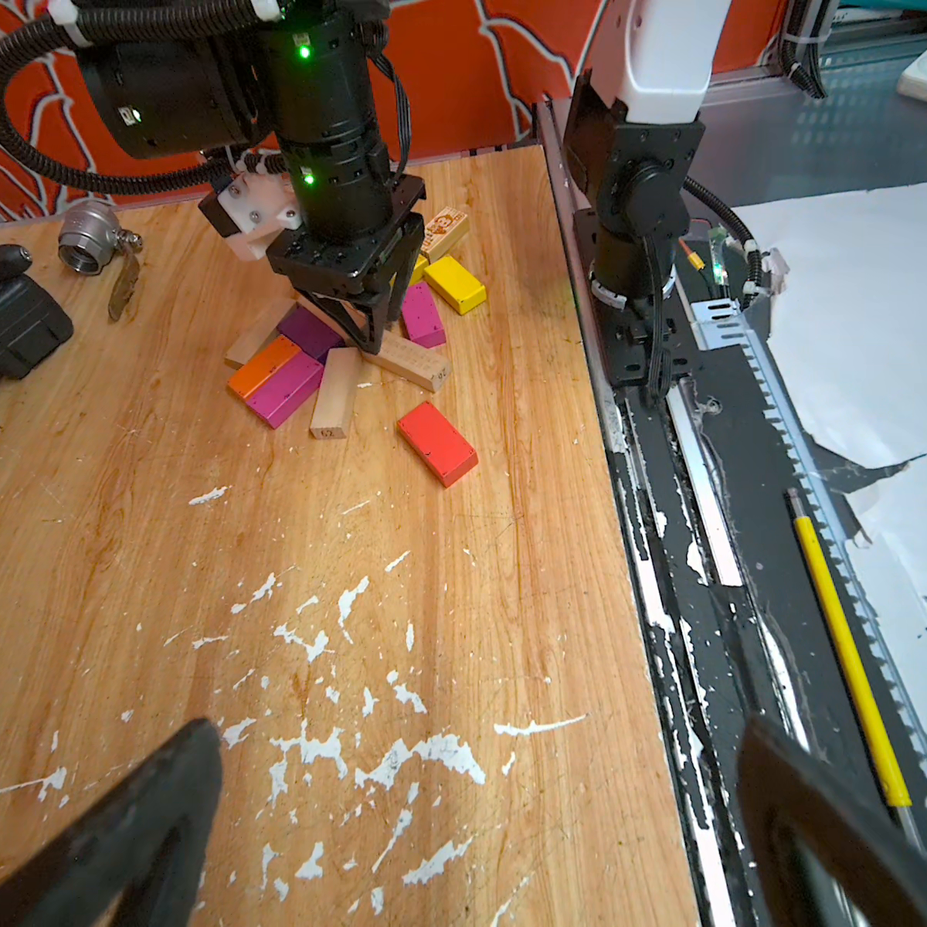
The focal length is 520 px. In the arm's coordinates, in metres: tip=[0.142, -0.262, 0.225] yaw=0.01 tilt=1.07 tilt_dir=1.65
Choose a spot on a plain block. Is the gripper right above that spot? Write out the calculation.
Plain block: at (419, 310)
Going straight down, the gripper lands at: (536, 796)
Offset right in the picture ≈ -0.076 m
Offset up in the picture ≈ 0.329 m
Picture right, in the arm's axes = (cos(yaw), sin(yaw)) = (cos(0.01), sin(0.01)) = (1.000, 0.010)
Picture up, in the arm's axes = (-sin(yaw), cos(yaw)) = (-0.010, 1.000)
Move = offset right × picture right + offset up × picture up = -0.076 × (1.000, 0.010) + 0.329 × (-0.010, 1.000) = (-0.079, 0.328) m
Goal = tip + move = (0.142, -0.262) + (-0.079, 0.328) = (0.063, 0.066) m
Length of the move = √((-0.079)² + 0.328²) = 0.337 m
Lined up (within 0.02 m)? 0.337 ≥ 0.02, so no
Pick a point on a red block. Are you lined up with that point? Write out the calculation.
Red block: at (435, 439)
Going straight down, the gripper lands at: (536, 796)
Offset right in the picture ≈ -0.058 m
Offset up in the picture ≈ 0.205 m
Picture right, in the arm's axes = (cos(yaw), sin(yaw)) = (cos(0.01), sin(0.01)) = (1.000, 0.010)
Picture up, in the arm's axes = (-sin(yaw), cos(yaw)) = (-0.010, 1.000)
Move = offset right × picture right + offset up × picture up = -0.058 × (1.000, 0.010) + 0.205 × (-0.010, 1.000) = (-0.060, 0.204) m
Goal = tip + move = (0.142, -0.262) + (-0.060, 0.204) = (0.082, -0.058) m
Length of the move = √((-0.060)² + 0.204²) = 0.213 m
Lined up (within 0.02 m)? 0.213 ≥ 0.02, so no
